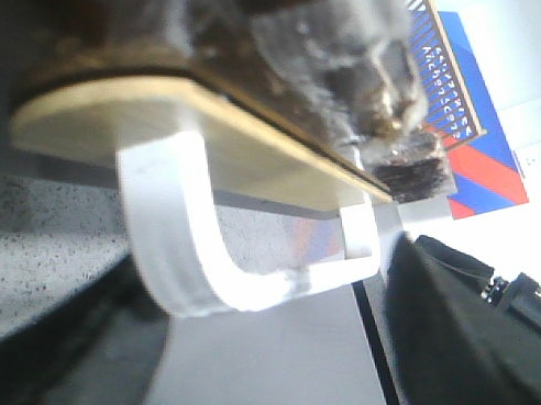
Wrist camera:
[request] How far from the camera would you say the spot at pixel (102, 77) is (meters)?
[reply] It's 0.067 m away.
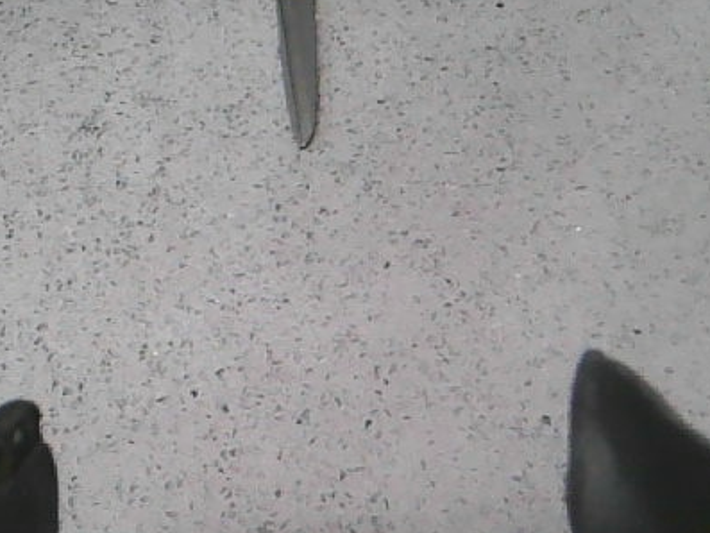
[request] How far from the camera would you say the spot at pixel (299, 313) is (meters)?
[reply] It's 0.274 m away.
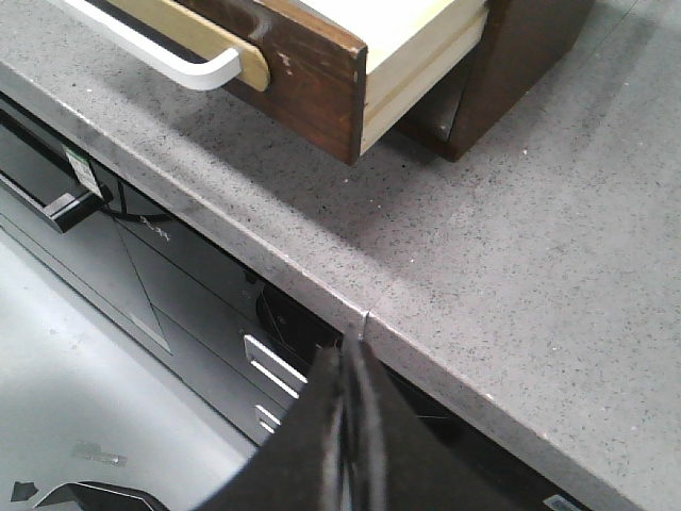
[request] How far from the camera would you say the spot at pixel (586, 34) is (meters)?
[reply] It's 0.595 m away.
